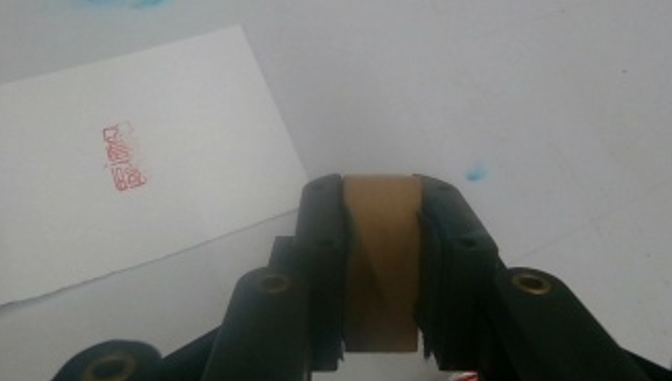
Checking: how far is the surface at <307, 3> from my camera right now? No need to be exact.
Answer: 25 centimetres
Let me know the depth of the surface at <582, 264>. No need to be exact.
Answer: 22 centimetres
Estimate depth: the surface at <158, 75>. No need to be exact.
Answer: 22 centimetres
Work out how far the surface at <158, 75> is from the surface at <307, 3>. No need to be exact.
Answer: 9 centimetres
So how far away from us is the surface at <191, 54> in this picture? No need to be exact.
Answer: 23 centimetres
Does the surface at <123, 94> lie farther from the camera than the surface at <11, 361>?
Answer: yes
